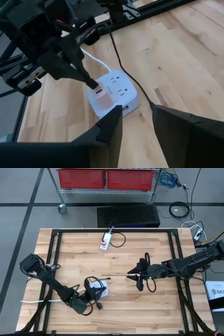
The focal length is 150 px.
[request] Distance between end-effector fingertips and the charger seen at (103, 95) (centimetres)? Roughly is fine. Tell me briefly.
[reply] 18 centimetres in a straight line.
